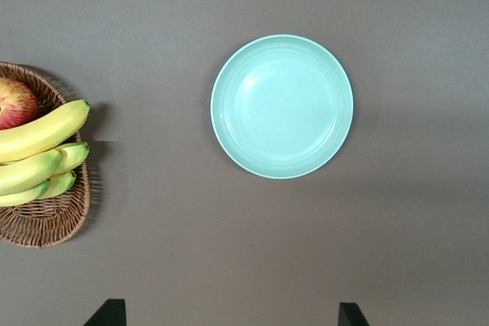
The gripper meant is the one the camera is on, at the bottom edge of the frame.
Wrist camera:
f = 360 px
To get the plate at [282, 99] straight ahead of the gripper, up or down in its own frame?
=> To aim directly at the plate at [282, 99], the end effector must shift, in its own frame, up.
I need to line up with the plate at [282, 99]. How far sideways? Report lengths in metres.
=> The left/right gap between the gripper fingers and the plate at [282, 99] measures 0.049 metres to the right.
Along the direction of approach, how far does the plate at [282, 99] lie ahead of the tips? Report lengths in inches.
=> Only counting the approach direction, the plate at [282, 99] is forward of the fingertip plane by 14.6 inches.
